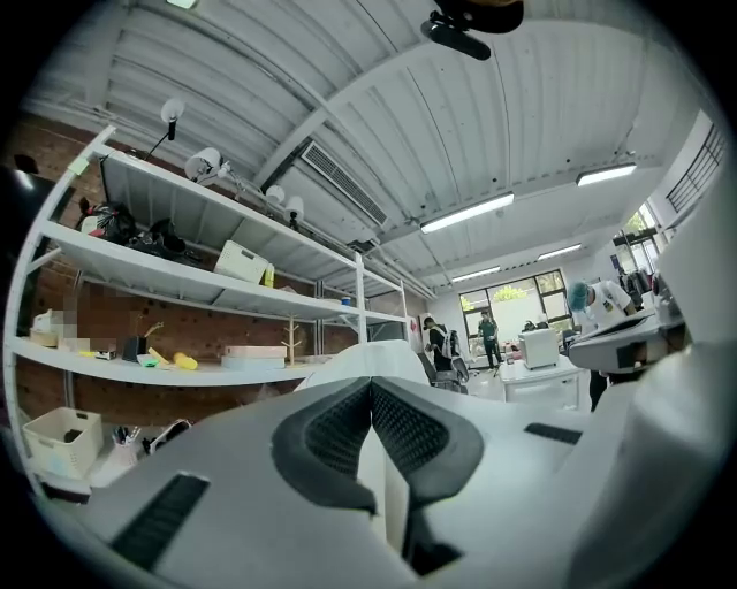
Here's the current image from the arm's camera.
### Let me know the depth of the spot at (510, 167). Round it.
1.4 m

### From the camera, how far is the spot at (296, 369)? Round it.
0.8 m

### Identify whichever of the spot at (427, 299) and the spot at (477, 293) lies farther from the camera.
the spot at (427, 299)

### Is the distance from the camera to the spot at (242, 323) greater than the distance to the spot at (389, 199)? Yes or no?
no

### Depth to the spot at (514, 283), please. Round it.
4.3 m

